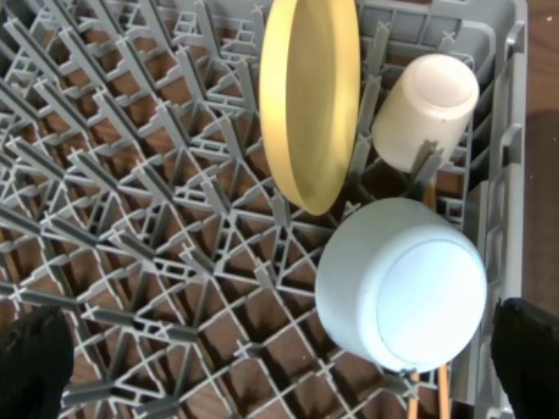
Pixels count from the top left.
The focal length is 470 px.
**Measure how far the yellow plate at column 309, row 65 is from the gripper's fingertips. A rough figure will do. Reply in plain English.**
My estimate: 300 mm.

